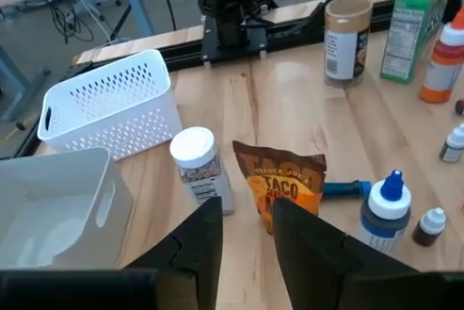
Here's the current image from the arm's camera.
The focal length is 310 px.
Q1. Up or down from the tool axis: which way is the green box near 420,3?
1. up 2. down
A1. 1

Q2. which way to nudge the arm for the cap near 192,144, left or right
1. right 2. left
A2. 2

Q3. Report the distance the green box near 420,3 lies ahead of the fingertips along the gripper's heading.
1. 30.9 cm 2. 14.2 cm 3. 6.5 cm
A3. 1

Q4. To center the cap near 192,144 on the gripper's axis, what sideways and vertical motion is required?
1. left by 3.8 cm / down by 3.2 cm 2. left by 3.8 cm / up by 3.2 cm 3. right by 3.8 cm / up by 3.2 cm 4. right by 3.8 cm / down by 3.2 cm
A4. 1

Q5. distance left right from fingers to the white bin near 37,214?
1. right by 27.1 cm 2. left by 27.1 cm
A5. 2

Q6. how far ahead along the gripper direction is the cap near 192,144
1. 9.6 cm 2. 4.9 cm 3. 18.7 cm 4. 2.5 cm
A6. 3

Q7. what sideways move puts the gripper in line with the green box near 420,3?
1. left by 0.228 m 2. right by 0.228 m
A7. 2

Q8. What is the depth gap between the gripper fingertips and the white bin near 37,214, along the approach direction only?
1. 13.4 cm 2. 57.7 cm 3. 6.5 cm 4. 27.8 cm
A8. 4

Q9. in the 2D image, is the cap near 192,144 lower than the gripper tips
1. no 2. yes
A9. 1

